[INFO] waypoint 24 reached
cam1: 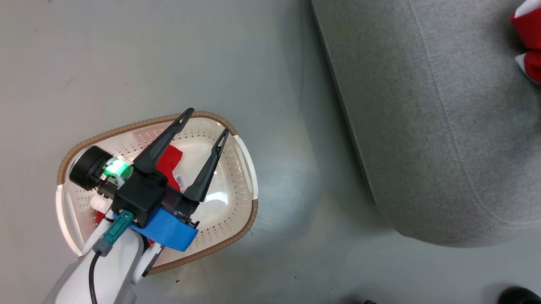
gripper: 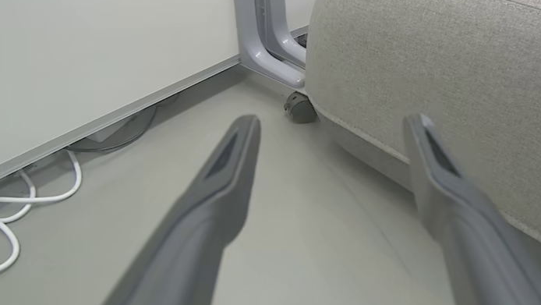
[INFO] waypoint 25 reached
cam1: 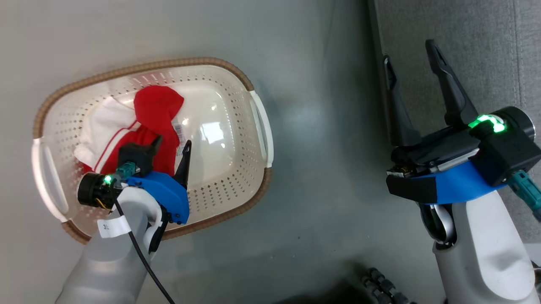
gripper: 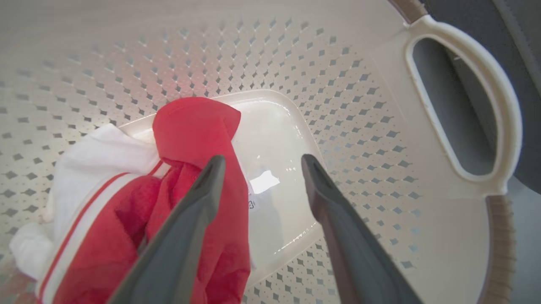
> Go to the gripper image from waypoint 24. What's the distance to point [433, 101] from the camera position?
378 mm
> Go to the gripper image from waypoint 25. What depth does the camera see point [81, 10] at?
93 mm
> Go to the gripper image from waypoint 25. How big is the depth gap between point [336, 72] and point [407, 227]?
23 mm
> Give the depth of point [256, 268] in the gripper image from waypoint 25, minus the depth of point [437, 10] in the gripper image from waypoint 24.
-140 mm
